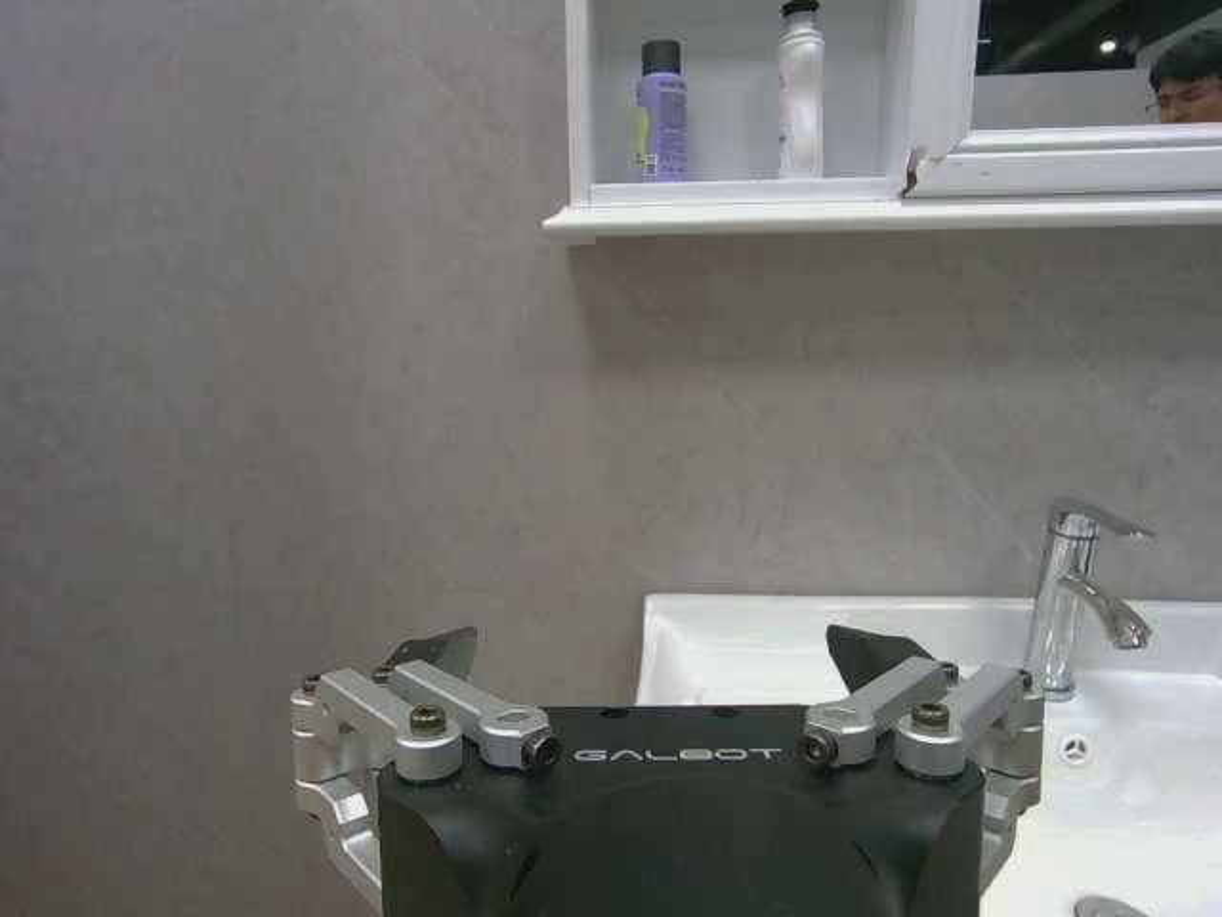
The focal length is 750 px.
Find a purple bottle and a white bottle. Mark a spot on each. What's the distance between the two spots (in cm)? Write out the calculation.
Purple bottle: pixel (663, 86), depth ≈ 63.9 cm
White bottle: pixel (804, 42), depth ≈ 63.0 cm
Gap in the image plane ≈ 12.3 cm
Depth gap = 63.9 - 63.0 = 0.9 cm
Total distance = √(gap in the image plane² + depth gap²) = √(12.3² + 0.9²) = 12.3 cm
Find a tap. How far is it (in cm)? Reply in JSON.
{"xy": [1072, 543], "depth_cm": 67.9}
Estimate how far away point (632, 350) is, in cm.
76.5
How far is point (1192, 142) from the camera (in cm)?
58.0
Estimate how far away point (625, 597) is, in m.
0.825
